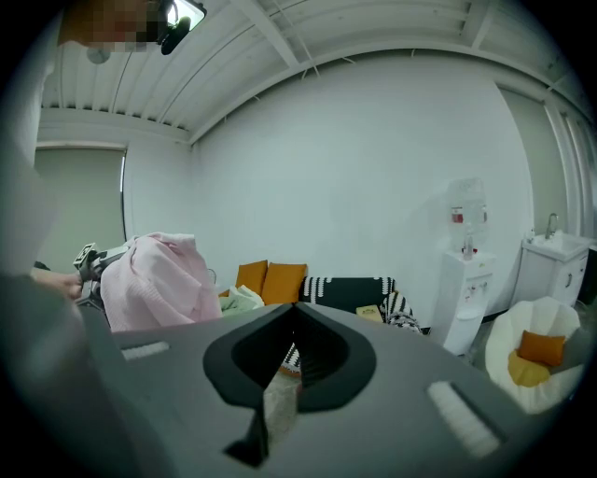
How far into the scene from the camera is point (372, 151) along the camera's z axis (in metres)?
1.10

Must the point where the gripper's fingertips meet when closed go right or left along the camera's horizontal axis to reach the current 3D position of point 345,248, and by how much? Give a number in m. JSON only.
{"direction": "right", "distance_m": 0.472}

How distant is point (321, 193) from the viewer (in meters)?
1.35

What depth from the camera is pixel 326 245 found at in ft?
4.60

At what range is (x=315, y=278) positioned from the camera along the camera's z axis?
1.48 m

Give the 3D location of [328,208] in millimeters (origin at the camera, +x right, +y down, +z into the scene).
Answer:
(302, -275, 1347)

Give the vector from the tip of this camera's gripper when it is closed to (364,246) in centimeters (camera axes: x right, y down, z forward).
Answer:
(63.3, 4.4, 115.0)

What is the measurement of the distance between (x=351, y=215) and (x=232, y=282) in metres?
1.94

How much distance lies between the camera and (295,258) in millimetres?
1564

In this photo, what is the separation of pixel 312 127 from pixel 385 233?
1309mm

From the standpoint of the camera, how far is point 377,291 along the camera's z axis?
1.16 meters

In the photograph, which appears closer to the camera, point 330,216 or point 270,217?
point 330,216

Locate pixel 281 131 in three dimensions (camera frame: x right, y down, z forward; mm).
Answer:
(-194, -1227, 1411)

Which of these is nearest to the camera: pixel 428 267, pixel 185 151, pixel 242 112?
pixel 428 267

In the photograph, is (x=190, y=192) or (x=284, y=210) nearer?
(x=284, y=210)

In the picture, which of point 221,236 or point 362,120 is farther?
point 221,236

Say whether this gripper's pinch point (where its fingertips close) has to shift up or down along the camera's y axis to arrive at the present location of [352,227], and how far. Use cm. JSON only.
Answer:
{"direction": "up", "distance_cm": 14.2}

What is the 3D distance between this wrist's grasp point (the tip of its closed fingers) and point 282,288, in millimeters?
1425

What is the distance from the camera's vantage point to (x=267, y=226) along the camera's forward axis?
1654mm

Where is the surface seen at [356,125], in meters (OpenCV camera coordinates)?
(0.571, -1.079, 1.102)

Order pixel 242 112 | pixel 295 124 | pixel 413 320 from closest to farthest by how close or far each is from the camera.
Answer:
pixel 413 320 < pixel 295 124 < pixel 242 112

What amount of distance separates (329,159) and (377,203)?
2.056 ft

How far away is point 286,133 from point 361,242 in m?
1.42

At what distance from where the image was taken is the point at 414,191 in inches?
39.40

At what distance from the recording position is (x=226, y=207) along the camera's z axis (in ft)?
6.25

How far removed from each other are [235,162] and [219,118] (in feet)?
2.62

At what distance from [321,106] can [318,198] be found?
1.03 m
